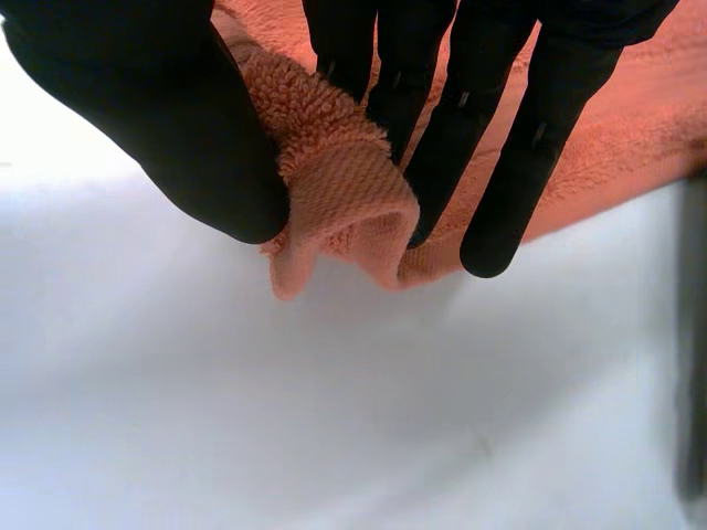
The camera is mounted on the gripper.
please estimate depth for the point at (48, 293)
Answer in centimetres. Answer: 15.9 cm.
I want to know how far the point at (626, 69) is from the camera. Answer in centimetres. Answer: 20.7 cm.
The point at (598, 401) closer than 7.5 cm to the lens? (Y/N) Answer: N.
Say how far the point at (626, 69) is from the point at (655, 81). Answer in centimetres. Answer: 1.5 cm.
Tell me how far into the scene the point at (574, 286) sits, measured from the camera. Answer in centimetres. Answer: 18.8 cm.
How far is the point at (655, 81) from where the picture was taken? Answer in centimetres. Answer: 20.7 cm.
The point at (48, 293) from the point at (147, 276), distance? Answer in centimetres. Answer: 3.6 cm.
